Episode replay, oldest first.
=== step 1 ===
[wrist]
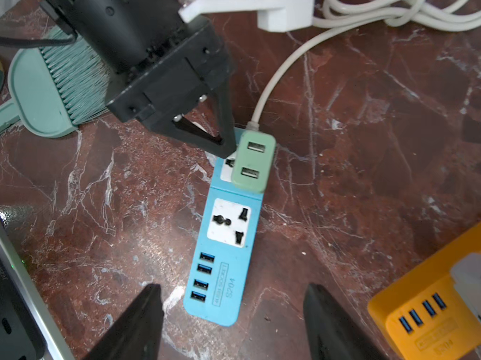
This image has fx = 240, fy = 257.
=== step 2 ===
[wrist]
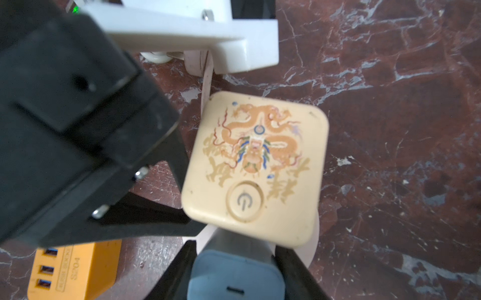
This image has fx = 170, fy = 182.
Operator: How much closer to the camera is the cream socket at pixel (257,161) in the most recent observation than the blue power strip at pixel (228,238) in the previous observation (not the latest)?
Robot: 13.4 cm
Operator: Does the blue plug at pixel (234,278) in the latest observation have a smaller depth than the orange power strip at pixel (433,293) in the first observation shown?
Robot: Yes
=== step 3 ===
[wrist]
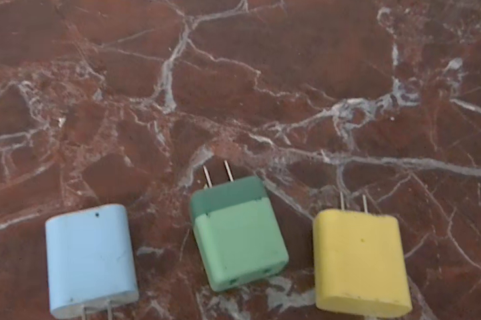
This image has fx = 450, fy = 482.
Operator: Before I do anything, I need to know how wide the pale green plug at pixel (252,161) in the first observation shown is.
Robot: Around 2.6 cm
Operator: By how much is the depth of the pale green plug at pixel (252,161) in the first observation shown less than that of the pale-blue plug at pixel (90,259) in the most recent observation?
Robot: 5.1 cm
